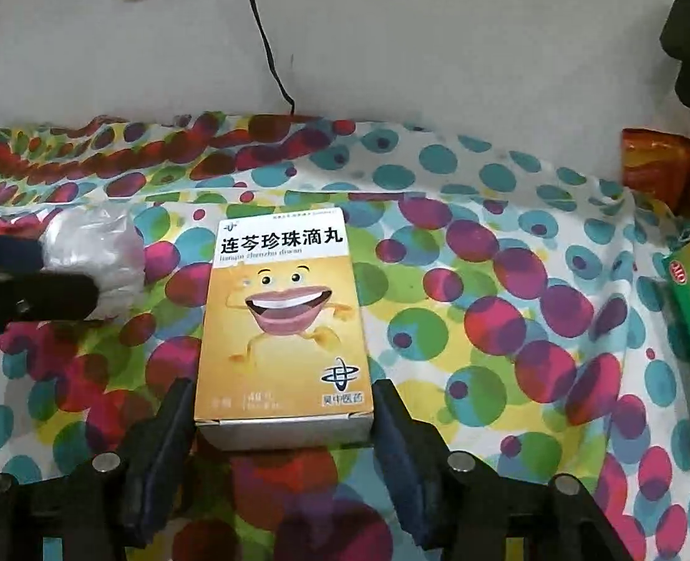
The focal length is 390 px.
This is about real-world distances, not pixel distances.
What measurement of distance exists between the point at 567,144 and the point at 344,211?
0.571 feet

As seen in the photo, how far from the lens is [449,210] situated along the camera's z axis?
196 millimetres

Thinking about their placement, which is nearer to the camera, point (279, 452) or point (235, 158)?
point (279, 452)

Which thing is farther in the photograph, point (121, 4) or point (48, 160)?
point (48, 160)

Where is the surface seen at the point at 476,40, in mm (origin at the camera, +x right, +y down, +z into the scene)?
(86, -144, 191)

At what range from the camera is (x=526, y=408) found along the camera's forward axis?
0.127 meters

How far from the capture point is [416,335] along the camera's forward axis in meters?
0.149

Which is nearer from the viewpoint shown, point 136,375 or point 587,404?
point 587,404

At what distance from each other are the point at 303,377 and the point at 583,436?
95 mm

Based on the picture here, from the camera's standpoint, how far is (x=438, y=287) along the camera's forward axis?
0.164m

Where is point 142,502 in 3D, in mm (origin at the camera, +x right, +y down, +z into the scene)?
(-39, 45, 60)

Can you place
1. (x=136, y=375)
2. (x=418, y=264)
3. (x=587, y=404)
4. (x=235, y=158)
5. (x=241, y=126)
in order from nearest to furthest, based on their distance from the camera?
(x=587, y=404) < (x=136, y=375) < (x=418, y=264) < (x=235, y=158) < (x=241, y=126)

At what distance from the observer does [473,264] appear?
0.567 feet

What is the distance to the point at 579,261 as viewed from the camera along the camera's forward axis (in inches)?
6.91

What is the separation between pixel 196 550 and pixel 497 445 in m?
0.106

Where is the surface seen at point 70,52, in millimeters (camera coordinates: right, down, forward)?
(-224, -201, 222)

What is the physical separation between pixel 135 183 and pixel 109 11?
0.486 ft

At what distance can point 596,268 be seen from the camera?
0.567ft

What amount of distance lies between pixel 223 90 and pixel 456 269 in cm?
20.6

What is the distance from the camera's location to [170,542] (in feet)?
0.307

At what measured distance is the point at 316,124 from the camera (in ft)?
0.801

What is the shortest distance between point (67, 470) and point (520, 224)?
24.0cm

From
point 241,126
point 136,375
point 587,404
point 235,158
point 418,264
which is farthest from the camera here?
point 241,126
